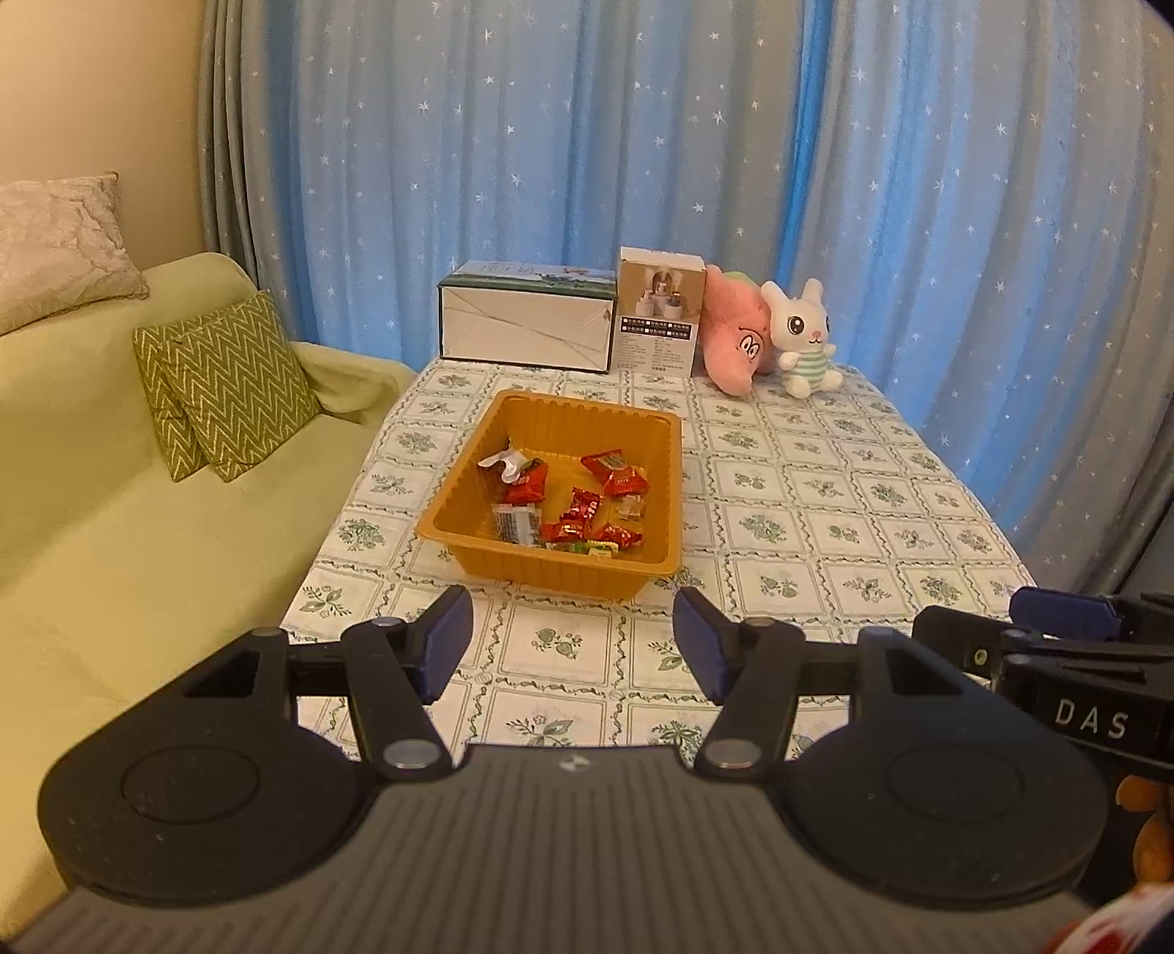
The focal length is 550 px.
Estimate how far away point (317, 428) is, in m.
1.298
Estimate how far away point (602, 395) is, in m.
0.799
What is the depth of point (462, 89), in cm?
98.1
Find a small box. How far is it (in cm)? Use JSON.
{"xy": [503, 312], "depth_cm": 82.2}
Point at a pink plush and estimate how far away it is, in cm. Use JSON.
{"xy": [735, 316], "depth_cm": 83.8}
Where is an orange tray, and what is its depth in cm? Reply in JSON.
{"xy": [560, 432], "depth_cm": 64.9}
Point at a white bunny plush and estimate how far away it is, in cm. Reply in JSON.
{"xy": [797, 319], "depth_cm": 79.6}
